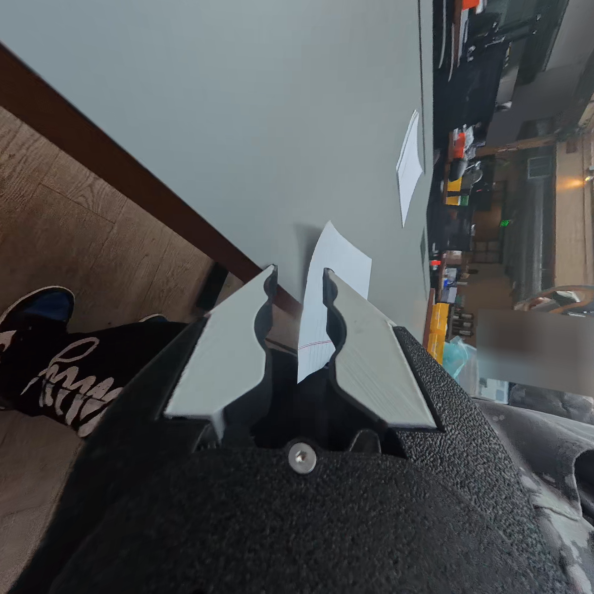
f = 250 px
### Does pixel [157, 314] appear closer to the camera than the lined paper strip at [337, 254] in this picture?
No

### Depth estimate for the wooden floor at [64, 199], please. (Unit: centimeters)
63.0 cm

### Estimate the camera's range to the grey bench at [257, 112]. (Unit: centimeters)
12.8 cm

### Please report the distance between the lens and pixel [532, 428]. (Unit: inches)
10.8 in

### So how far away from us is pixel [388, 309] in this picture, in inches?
19.0 in

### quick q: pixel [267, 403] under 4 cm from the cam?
No

